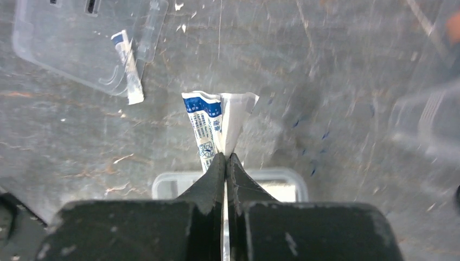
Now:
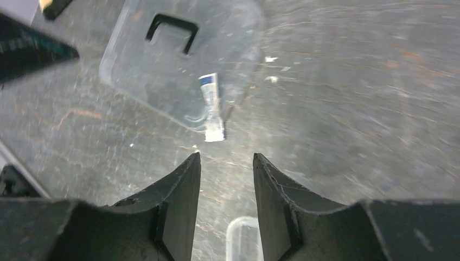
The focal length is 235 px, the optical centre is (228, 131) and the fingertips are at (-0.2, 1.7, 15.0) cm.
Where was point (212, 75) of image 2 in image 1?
[122, 33]
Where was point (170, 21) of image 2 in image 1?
out of view
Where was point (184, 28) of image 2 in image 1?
out of view
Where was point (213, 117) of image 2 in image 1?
[132, 78]
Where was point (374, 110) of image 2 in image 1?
[279, 46]
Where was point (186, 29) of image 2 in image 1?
out of view
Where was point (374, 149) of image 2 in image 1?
[282, 87]
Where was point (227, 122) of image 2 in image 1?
[146, 81]
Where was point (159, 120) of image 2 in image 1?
[84, 90]
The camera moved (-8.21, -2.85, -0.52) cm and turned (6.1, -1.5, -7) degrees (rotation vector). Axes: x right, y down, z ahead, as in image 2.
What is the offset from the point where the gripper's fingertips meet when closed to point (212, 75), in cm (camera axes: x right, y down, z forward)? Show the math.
Match in image 1: (122, 33)
Lens distortion: small
Without the rotation = (122, 33) rotated by (-6.1, 1.5, 7) degrees = (144, 51)
Shift in x = 144 - 212 = -68 px
Pixels from centre = 144 - 228 = -84 px
Depth = (focal length * move right - pixels from centre * move ahead) / shift = (235 * (-8.21) - (-84) * (-0.52)) / (-68) = (-1929.35 - 43.68) / (-68) = -1973.03 / (-68) = 29.0 cm
Right of the camera = (x - centre x) * depth / focal length = (212 - 228) * 29.0 / 235 = -2.0 cm
Down from the camera = (y - centre y) * depth / focal length = (75 - 131) * 29.0 / 235 = -6.9 cm
Offset = (right, down, depth) - fingertips = (-2.0, -6.9, 29.0) - (-0.2, 1.7, 15.0) = (-1.8, -8.6, 14.0) cm
Would the fingertips close on that exact spot? no
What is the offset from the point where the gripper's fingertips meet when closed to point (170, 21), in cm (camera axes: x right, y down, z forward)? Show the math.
Match in image 1: out of view, so can't triangulate
Depth: about 30.6 cm
Right of the camera: about -7.7 cm
Down from the camera: about -14.4 cm
Offset = (right, down, depth) - fingertips = (-7.7, -14.4, 30.6) - (-0.2, 1.7, 15.0) = (-7.5, -16.1, 15.6) cm
Would the fingertips close on that exact spot? no
